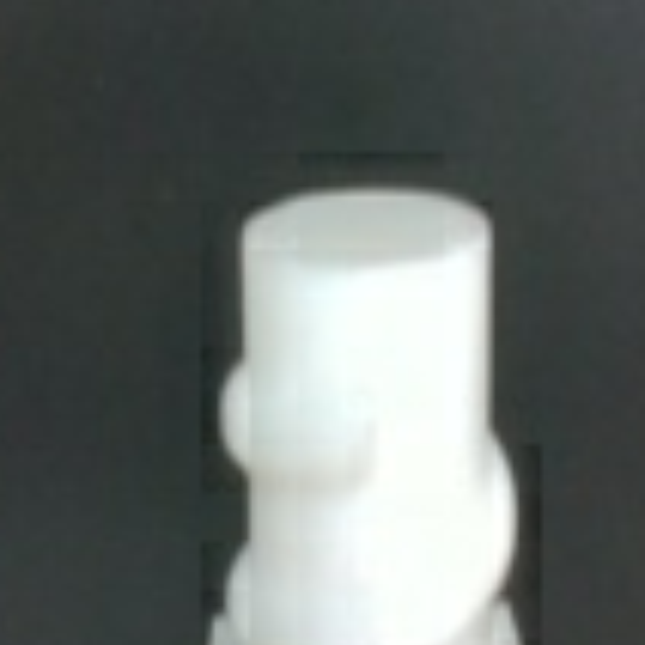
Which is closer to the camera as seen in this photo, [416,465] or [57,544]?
[416,465]

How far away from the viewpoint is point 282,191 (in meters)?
0.144

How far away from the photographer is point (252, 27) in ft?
0.466

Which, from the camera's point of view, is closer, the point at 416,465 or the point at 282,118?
the point at 416,465

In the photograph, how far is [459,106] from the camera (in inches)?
5.46

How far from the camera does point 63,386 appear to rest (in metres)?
0.154

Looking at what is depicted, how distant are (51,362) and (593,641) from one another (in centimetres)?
8.8

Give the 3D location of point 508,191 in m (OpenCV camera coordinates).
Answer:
(0.027, -0.011, 0.139)

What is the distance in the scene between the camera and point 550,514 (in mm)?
143

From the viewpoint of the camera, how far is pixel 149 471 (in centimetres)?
15.3

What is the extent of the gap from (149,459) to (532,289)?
2.42 inches

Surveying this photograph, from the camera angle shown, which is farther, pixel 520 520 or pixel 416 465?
pixel 520 520

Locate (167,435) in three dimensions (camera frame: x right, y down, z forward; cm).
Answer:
(-2.5, 1.0, 15.2)

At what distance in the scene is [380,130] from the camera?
0.462 ft

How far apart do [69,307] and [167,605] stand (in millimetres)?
31

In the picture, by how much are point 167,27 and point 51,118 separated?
0.067ft

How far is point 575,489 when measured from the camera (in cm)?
14.2

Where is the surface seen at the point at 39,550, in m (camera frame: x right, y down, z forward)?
(-0.047, 0.021, 0.158)

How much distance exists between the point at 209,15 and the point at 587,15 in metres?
0.054

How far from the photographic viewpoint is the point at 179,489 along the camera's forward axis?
153 mm
